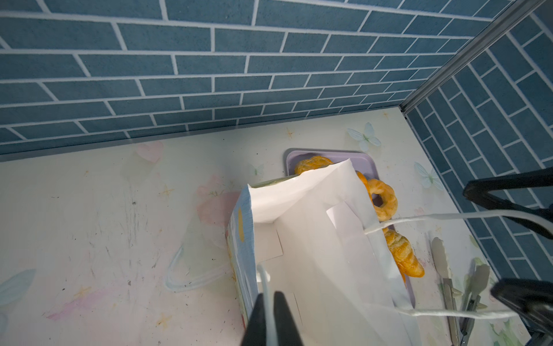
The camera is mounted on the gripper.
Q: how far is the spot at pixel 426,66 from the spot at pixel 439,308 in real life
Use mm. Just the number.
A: 605
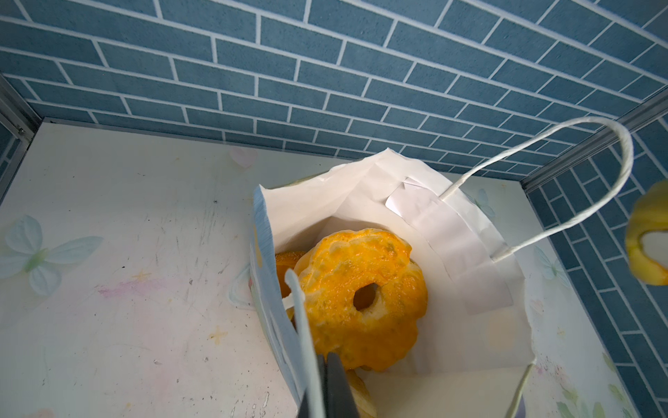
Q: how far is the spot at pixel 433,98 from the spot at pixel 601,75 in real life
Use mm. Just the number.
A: 317
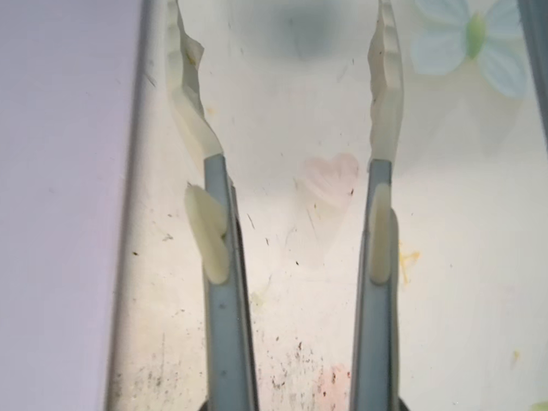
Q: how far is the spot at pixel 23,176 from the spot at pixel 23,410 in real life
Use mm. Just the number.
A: 122
